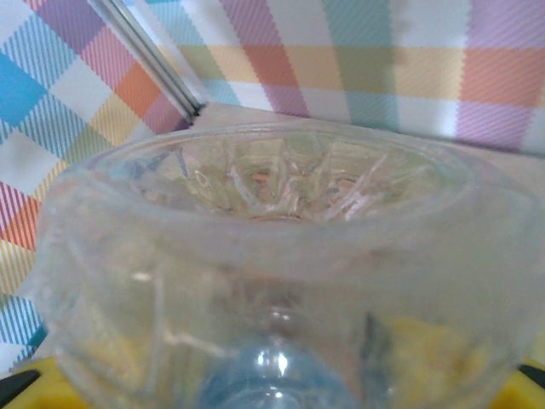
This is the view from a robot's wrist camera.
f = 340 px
Q: What's the z-distance of pixel <69, 112> from the camera? Reply in plain English.
A: The distance between the lens and pixel <69, 112> is 63.1 centimeters.
Q: Along the viewing direction, how far away is pixel <367, 73>? Reply in plain English.
A: Seen from the camera, pixel <367, 73> lies at a depth of 50.3 centimeters.
Q: is pixel <202, 102> further away than 100 centimeters from cam
A: No
Q: Now determine: pixel <27, 141> or pixel <209, 69>, which is farther from the camera? Reply in plain English.
A: Depth comparison of pixel <27, 141> and pixel <209, 69>: the farther is pixel <209, 69>.
Q: Can you tell if pixel <480, 100> is closer to the camera than pixel <54, 154>?
A: Yes
